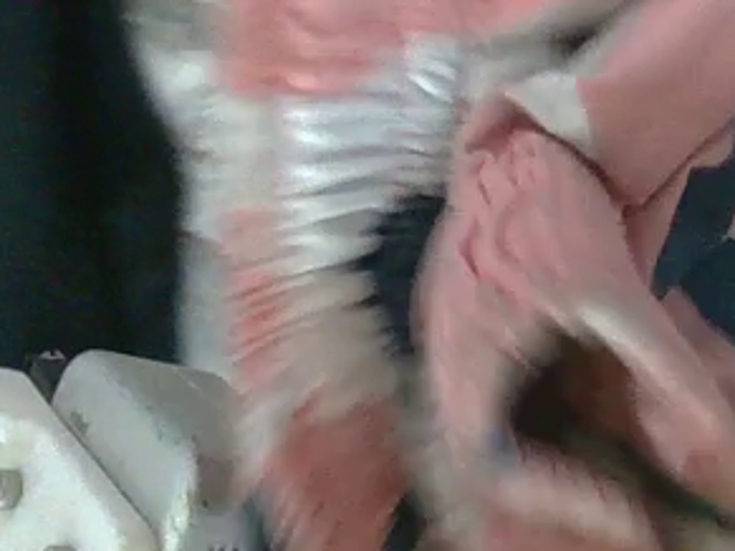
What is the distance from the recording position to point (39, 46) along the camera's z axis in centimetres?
28.2

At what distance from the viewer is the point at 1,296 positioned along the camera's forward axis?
28.2 centimetres

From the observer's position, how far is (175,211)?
273 millimetres

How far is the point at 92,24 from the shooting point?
285 mm

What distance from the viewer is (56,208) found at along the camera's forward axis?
10.99 inches

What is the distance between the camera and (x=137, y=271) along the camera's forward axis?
0.274 m

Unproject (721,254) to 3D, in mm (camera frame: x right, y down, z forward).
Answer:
(65, -4, 177)

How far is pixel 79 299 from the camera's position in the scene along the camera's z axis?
27.6 cm

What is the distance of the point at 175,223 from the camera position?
273 millimetres

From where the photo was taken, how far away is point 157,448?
0.129 m
